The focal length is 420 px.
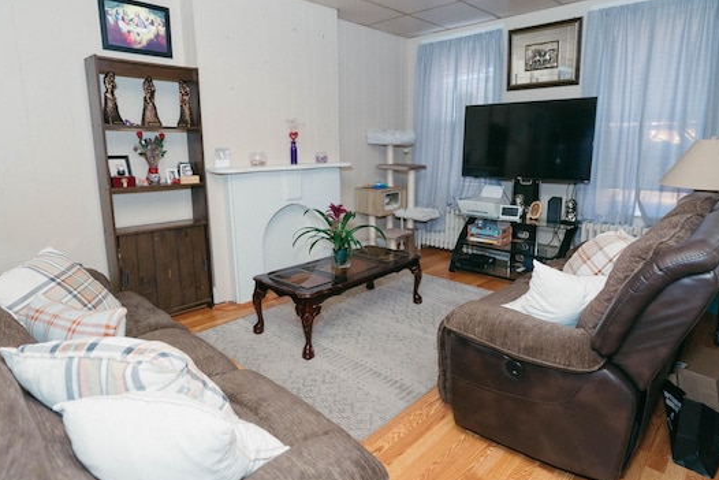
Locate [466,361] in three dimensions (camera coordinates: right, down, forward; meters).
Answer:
(0.46, 0.51, 1.79)

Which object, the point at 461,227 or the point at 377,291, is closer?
the point at 377,291

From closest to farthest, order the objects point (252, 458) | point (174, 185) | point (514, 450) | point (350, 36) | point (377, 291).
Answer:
point (252, 458) → point (514, 450) → point (174, 185) → point (377, 291) → point (350, 36)

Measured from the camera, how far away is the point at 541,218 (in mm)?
4083

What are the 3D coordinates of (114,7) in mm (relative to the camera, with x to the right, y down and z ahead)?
(-1693, -1612, 2955)

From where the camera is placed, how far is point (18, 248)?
284cm

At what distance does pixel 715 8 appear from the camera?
2.93 m

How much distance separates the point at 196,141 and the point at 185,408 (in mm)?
2858

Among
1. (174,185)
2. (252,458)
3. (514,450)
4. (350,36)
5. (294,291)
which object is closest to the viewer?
(252,458)

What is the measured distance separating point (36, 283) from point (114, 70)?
5.87 ft

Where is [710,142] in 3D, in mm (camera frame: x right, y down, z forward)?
(2224, -615, 2562)

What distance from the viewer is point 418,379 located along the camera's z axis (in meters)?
2.40

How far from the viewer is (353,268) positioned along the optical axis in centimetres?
300

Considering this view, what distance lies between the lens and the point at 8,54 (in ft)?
8.67

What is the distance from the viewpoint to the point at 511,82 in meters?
4.15

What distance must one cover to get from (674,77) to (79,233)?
4584mm

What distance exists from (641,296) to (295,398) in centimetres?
114

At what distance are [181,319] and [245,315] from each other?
18.6 inches

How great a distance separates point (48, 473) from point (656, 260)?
4.89 feet

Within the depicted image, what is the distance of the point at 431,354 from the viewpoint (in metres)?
2.66

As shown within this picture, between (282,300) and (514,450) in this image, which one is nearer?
(514,450)

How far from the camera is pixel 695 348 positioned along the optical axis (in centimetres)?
196

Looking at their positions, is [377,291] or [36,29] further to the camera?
[377,291]
